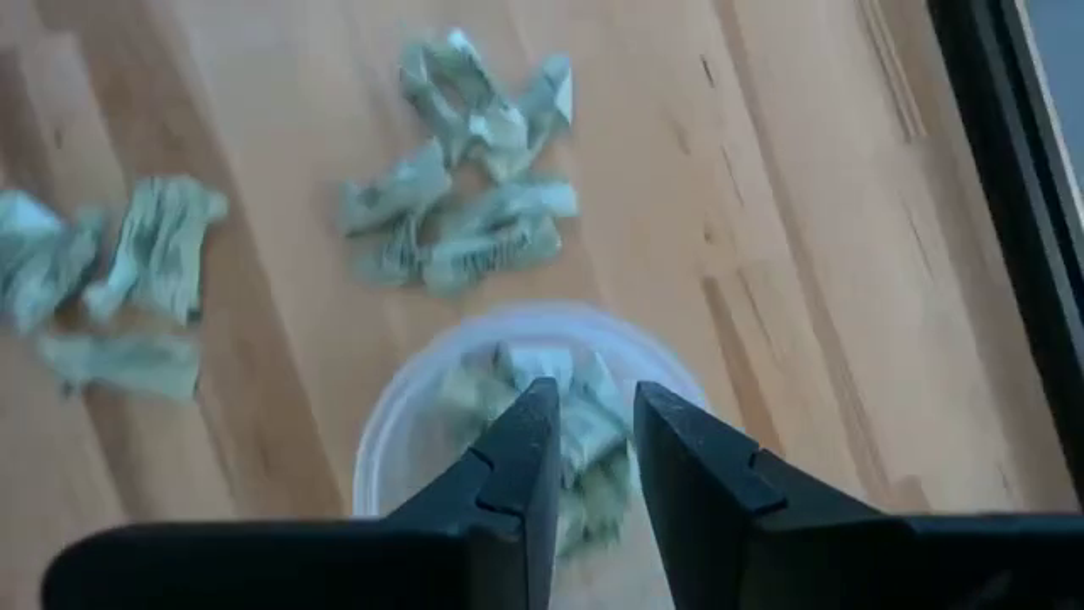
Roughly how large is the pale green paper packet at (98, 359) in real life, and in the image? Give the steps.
Real span ≈ 6.5 cm
Edges: (40, 353), (198, 370)
Span in the image = √((198 - 40)² + (370 - 353)²) = 159 px
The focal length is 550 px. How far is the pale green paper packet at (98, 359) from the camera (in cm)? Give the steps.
Distance from the camera = focal length · real span / span in the image = 550 · 6.5 / 159 = 22.5 cm
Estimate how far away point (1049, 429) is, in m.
0.254
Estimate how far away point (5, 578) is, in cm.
23.0
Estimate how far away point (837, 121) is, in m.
0.246
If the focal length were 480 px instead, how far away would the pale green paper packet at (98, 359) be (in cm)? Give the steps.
Distance from the camera = focal length · real span / span in the image = 480 · 6.5 / 159 = 19.6 cm
